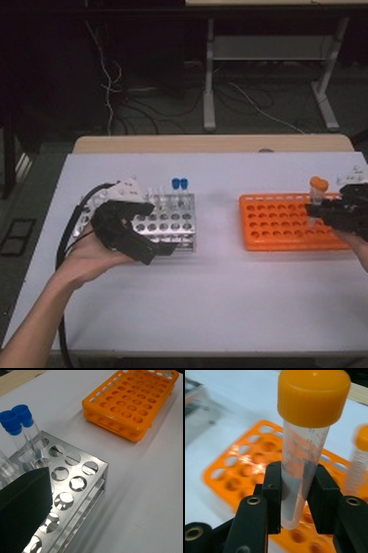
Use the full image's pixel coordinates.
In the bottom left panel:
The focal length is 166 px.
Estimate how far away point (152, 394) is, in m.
0.337
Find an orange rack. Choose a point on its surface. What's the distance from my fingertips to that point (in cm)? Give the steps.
Where the fingertips would meet: at (130, 472), depth ≈ 11.4 cm
Orange rack: at (130, 404), depth ≈ 30.6 cm
Ahead = object depth − fingertip depth = 30.6 − 11.4 = 19.2 cm
Right of the fingertips ≈ 1.6 cm
Down from the fingertips ≈ -11.3 cm
Straight-line distance = √(ahead² + right² + down²) = √(19.2² + 1.6² + (-11.3)²) = 22.3 cm
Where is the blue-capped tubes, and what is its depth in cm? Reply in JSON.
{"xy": [17, 422], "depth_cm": 15.3}
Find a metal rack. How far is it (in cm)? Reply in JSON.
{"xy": [81, 473], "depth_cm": 18.4}
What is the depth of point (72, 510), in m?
0.161
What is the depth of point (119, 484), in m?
0.265
